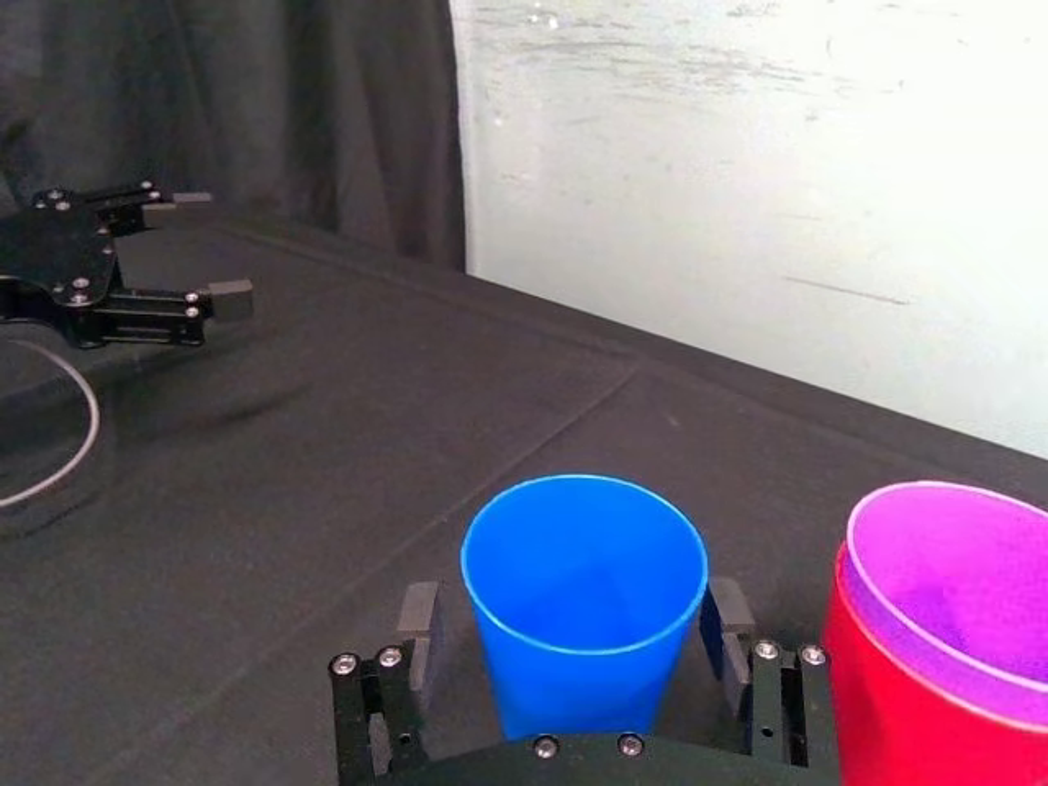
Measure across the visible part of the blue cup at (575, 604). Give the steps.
Physical span ≈ 5.8 cm
Edges: (474, 610), (703, 598)
Span in pixels = √((703 − 474)² + (610 − 598)²) = 229 px
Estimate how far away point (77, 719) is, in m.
0.214
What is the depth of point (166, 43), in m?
0.641
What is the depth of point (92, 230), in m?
0.295
